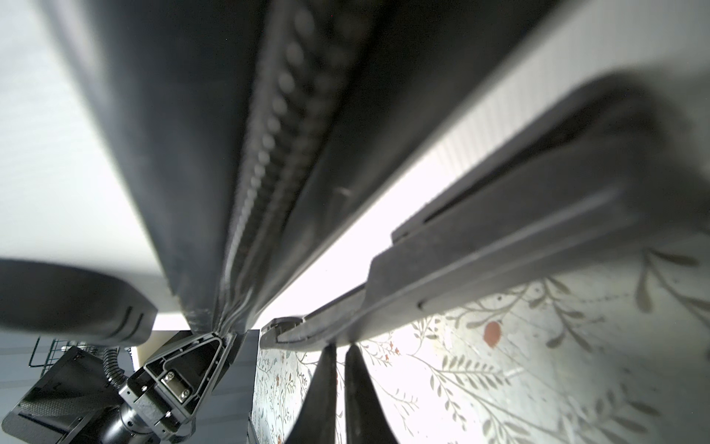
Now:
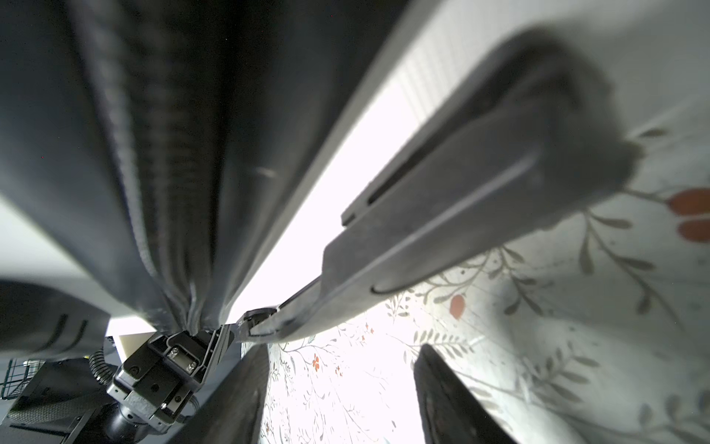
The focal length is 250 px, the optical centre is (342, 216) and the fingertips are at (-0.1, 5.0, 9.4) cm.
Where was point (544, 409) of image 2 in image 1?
out of view
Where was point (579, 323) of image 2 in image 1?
[635, 364]
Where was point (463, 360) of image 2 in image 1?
[498, 392]
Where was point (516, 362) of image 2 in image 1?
[559, 400]
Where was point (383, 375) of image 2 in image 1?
[407, 399]
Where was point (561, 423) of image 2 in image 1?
out of view
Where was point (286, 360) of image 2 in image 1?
[303, 372]
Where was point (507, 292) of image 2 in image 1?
[550, 323]
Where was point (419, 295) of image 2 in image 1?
[451, 319]
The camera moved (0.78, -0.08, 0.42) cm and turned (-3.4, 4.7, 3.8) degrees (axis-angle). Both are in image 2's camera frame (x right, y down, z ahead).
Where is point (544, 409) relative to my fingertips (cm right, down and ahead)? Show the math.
In image 1: out of view, so can't triangulate
Depth by eye ≈ 8.4 cm
Right of the camera ≈ 6.8 cm
Down from the camera ≈ 6.1 cm
Offset = (right, down, depth) - fingertips = (6.8, 6.1, 8.4) - (-0.1, 5.0, 9.4) = (6.9, 1.1, -1.0) cm
Is that point where the fingertips would close? no
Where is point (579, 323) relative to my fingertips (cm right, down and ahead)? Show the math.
In image 1: (635, 364)
Lens distortion: small
Without the rotation = (635, 364) rotated by (3.4, -4.7, -3.8) degrees = (591, 317)
Shift in x = 591 - 579 = 12 px
Pixels from centre = 591 - 342 = 249 px
Depth = (focal length · move right - pixels from centre · move ahead) / shift = (250 · 0.78 - 249 · 0.42) / 12 = (195 - 104.58) / 12 = 90.42 / 12 = 7.5 cm
Right of the camera ≈ 7.2 cm
Down from the camera ≈ 3.0 cm
Offset = (right, down, depth) - fingertips = (7.2, 3.0, 7.5) - (-0.1, 5.0, 9.4) = (7.3, -2.0, -1.9) cm
Is that point where the fingertips would close? no
